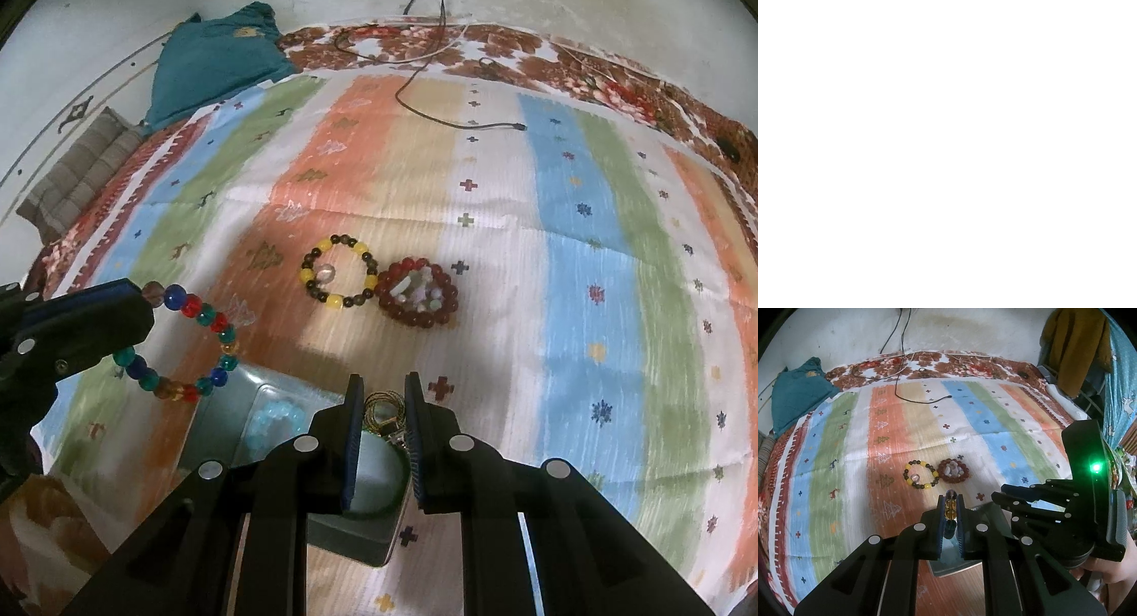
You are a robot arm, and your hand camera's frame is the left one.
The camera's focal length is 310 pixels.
(1) Guess how far the grey box located at (222, 410) is from the lens. Tell me briefly.
Solution: Roughly 19.1 cm.
(2) quick check: pixel (619, 295) or pixel (267, 148) closer to cam? Tell me briefly.
Solution: That's pixel (619, 295).
(3) For my depth test, please say which of pixel (598, 325) and pixel (464, 56) is the farther object. Tell me briefly.
Solution: Pixel (464, 56), it's more distant.
